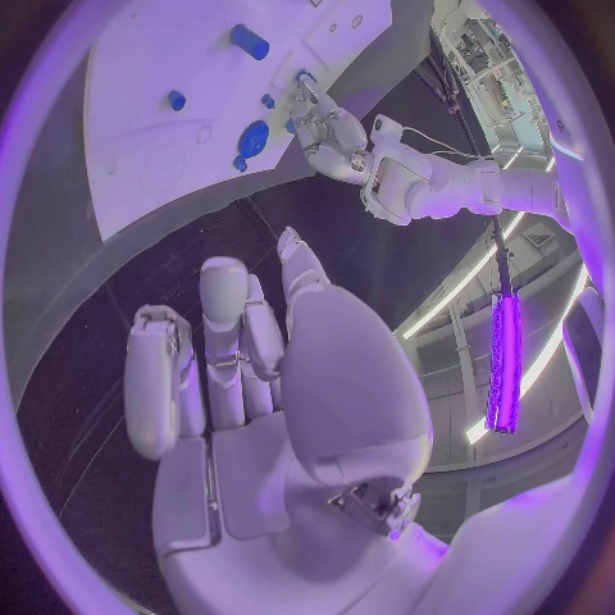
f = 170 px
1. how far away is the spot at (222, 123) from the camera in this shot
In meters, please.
It's 0.163 m away.
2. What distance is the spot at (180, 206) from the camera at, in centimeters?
About 22.3 cm.
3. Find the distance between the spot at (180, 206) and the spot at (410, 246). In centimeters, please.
approx 123.1 cm
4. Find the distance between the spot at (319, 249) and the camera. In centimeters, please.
Approximately 106.5 cm.
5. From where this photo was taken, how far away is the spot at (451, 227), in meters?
That's 0.907 m.
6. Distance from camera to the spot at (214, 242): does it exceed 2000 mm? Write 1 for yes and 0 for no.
0
